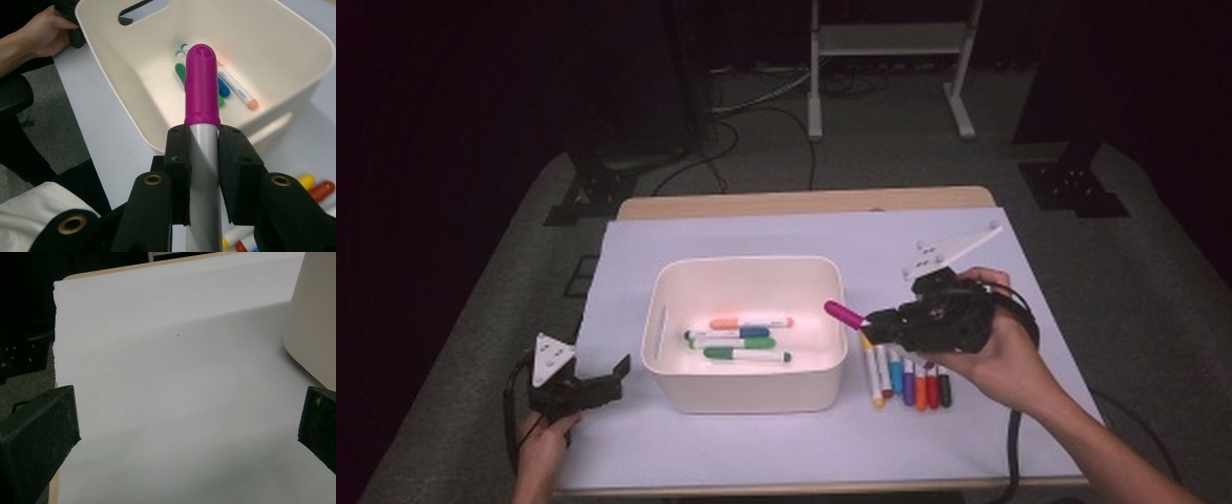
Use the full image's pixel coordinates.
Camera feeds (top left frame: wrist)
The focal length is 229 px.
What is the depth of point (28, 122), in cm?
130.0
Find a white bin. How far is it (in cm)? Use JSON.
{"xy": [298, 36], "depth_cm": 22.1}
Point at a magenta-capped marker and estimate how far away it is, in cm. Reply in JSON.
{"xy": [202, 94], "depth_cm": 11.9}
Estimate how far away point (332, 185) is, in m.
0.260
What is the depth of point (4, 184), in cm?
113.0
